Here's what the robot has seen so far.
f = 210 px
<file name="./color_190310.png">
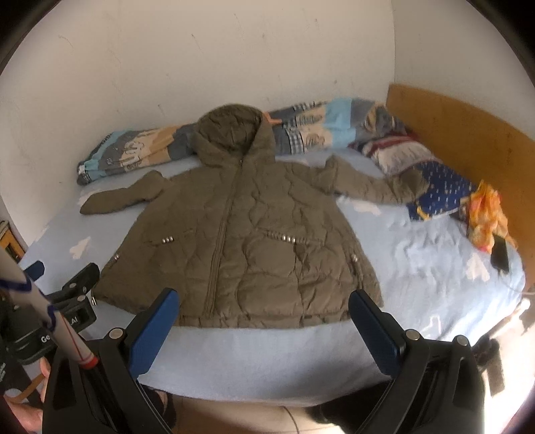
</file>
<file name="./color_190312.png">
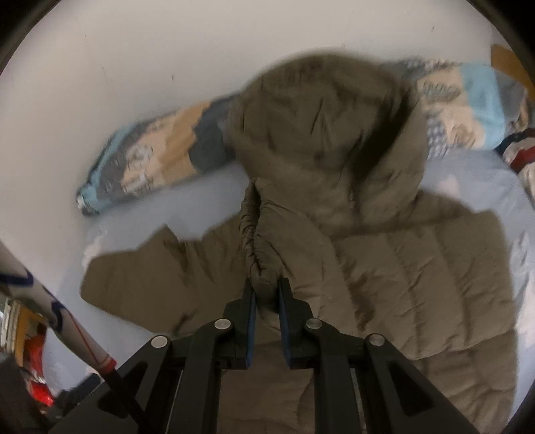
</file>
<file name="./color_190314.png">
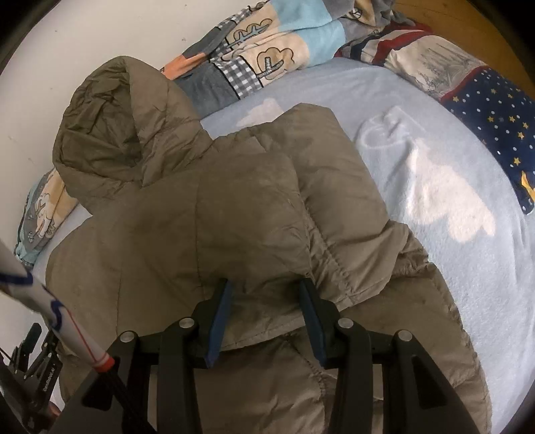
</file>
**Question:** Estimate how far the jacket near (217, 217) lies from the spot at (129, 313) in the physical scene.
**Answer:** 9.6cm.

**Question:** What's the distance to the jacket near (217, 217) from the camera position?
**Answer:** 12.7cm.

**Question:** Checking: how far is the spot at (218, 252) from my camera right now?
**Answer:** 12.2cm.

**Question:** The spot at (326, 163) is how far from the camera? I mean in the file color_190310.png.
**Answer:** 58.5cm.

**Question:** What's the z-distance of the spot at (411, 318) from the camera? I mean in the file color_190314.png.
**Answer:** 9.2cm.

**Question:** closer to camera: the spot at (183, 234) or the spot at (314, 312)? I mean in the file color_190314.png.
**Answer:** The spot at (314, 312).

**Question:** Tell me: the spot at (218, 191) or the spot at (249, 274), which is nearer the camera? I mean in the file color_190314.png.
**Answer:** The spot at (249, 274).

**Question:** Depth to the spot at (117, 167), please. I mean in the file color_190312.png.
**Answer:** 54.6cm.

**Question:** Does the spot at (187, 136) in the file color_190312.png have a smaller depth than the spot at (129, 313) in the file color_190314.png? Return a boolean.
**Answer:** False

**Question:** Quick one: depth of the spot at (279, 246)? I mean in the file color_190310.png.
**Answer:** 37.4cm.

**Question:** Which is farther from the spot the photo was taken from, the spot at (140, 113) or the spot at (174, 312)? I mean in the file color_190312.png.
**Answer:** The spot at (140, 113).

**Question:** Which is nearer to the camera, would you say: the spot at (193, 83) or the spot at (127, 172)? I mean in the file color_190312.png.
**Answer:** The spot at (127, 172).

